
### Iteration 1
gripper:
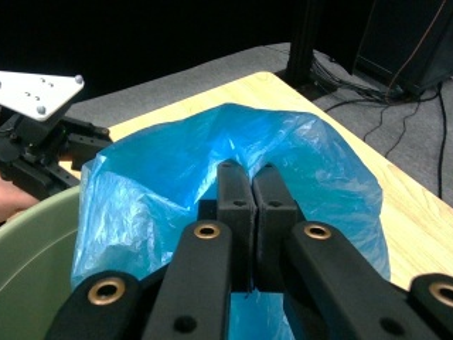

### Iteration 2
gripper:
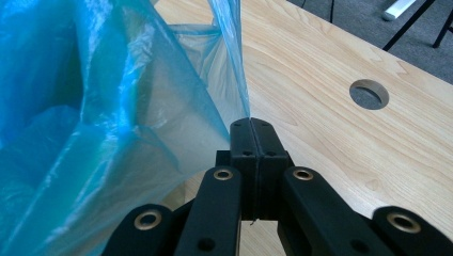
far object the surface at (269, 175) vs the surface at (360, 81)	the surface at (360, 81)
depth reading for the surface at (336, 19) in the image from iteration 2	4.1 feet
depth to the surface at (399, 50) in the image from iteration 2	3.7 feet
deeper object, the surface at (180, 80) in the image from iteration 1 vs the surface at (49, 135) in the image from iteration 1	the surface at (180, 80) in the image from iteration 1
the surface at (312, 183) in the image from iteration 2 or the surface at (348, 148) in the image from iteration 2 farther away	the surface at (348, 148) in the image from iteration 2
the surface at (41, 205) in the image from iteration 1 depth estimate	0.6 feet
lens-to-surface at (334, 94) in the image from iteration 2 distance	1.0 feet
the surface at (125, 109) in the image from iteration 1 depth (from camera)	4.5 feet
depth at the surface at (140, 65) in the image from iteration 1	4.3 feet
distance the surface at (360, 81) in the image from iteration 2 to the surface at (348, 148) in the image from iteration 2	0.4 feet
